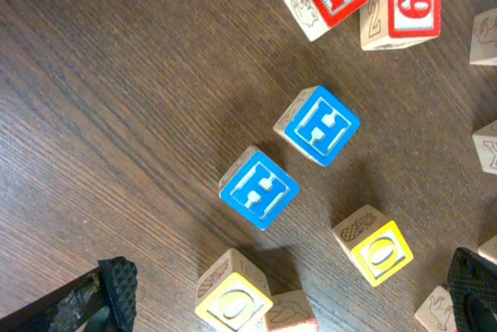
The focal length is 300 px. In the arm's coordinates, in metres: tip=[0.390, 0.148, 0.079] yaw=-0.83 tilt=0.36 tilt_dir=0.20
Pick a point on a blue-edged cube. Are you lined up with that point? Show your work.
Blue-edged cube: pixel (259, 189)
Going straight down, the gripper lands at: (259, 216)
Error right in the picture ≈ 0.000 m
Error up in the picture ≈ 0.015 m
Picture right, in the arm's axes = (cos(yaw), sin(yaw)) = (cos(-0.83), sin(-0.83)) = (0.675, -0.738)
Picture up, in the arm's axes = (-sin(yaw), cos(yaw)) = (0.738, 0.675)
Move = error right × picture right + error up × picture up = 0.000 × (0.675, -0.738) + 0.015 × (0.738, 0.675) = (0.011, 0.010) m
Goal = tip + move = (0.390, 0.148) + (0.011, 0.010) = (0.401, 0.158) m
Length of the move = √(0.011² + 0.010²) = 0.015 m
Lined up (within 0.02 m)? 0.015 < 0.02, so yes
